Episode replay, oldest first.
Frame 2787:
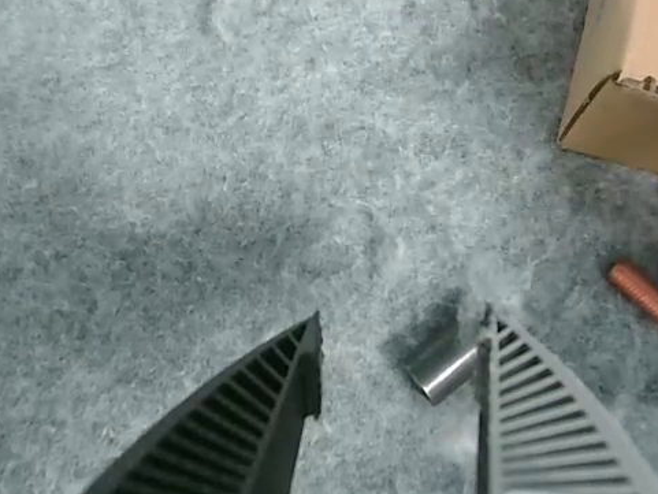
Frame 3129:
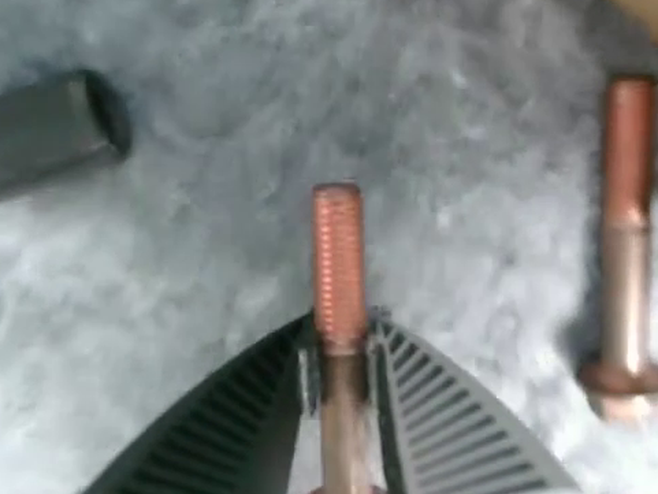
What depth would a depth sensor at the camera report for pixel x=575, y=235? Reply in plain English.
From the lens, pixel x=575, y=235 is about 129 mm away.
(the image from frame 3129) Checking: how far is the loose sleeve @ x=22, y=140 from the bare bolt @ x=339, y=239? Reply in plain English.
The direct distance between the loose sleeve @ x=22, y=140 and the bare bolt @ x=339, y=239 works out to 58 mm.
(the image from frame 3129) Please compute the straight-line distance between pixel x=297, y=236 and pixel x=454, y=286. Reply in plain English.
As the crow flies, pixel x=297, y=236 to pixel x=454, y=286 is 36 mm.
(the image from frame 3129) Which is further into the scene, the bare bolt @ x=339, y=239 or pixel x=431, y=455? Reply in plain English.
Of the bare bolt @ x=339, y=239 and pixel x=431, y=455, the more remote from the camera is the bare bolt @ x=339, y=239.
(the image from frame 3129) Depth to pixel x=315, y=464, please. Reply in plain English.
Along the camera's viewing axis, pixel x=315, y=464 is 147 mm out.
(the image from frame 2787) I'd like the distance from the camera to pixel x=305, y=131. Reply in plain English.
The photo places pixel x=305, y=131 at a depth of 218 mm.
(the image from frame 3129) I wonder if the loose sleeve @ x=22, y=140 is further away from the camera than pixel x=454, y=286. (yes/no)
No
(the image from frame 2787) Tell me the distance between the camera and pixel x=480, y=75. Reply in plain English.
The camera sees pixel x=480, y=75 at a depth of 218 mm.
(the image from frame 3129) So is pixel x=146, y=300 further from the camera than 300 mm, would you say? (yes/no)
No
